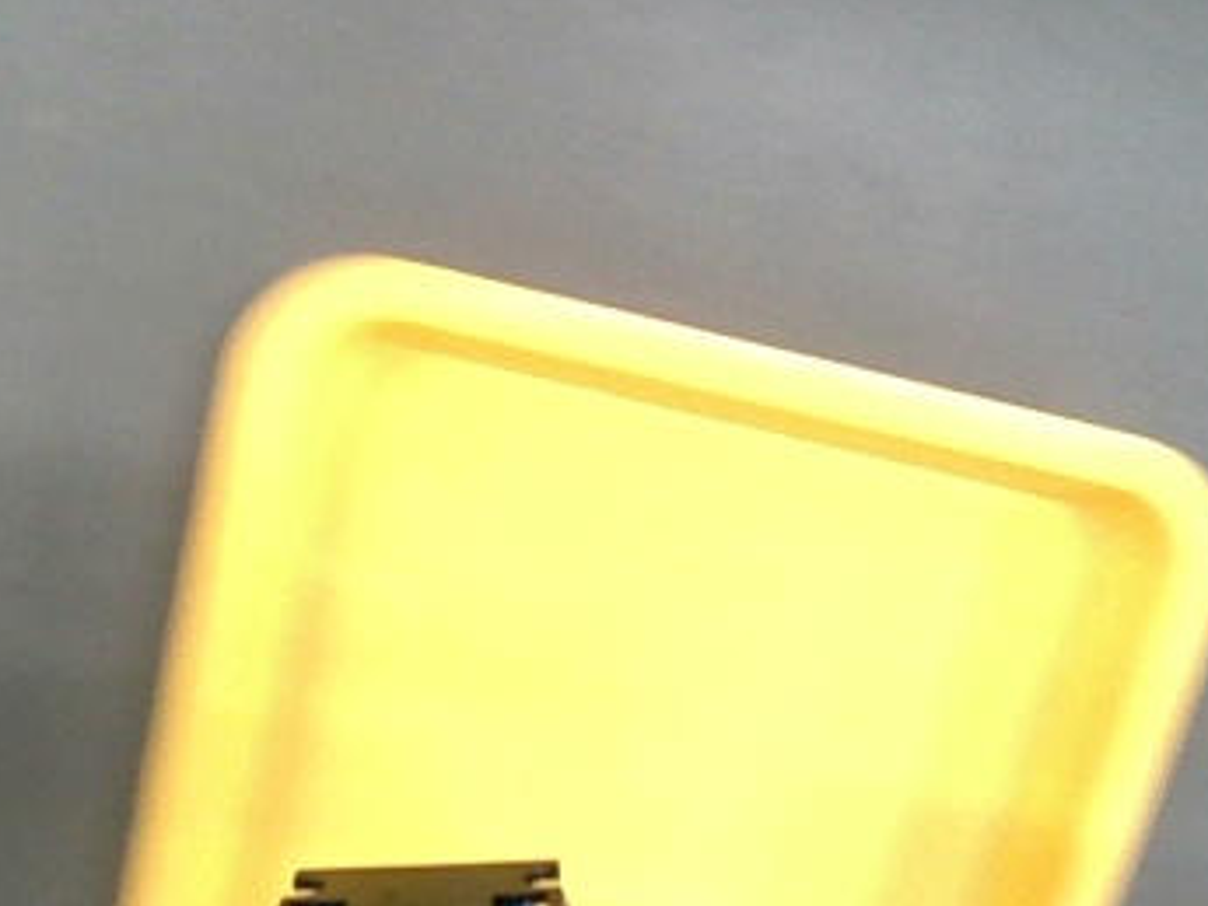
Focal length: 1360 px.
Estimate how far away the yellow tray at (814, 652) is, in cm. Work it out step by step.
Actual span ≈ 26.8 cm
Edge pixels: (171, 644), (1144, 827)
Apparent span = sqrt((1144 - 171)^2 + (827 - 644)^2) = 990 px
Depth = focal length * actual span / apparent span = 1360 * 26.8 / 990 = 36.8 cm
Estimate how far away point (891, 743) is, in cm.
39.3
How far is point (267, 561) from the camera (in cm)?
35.3
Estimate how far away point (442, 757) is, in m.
0.387
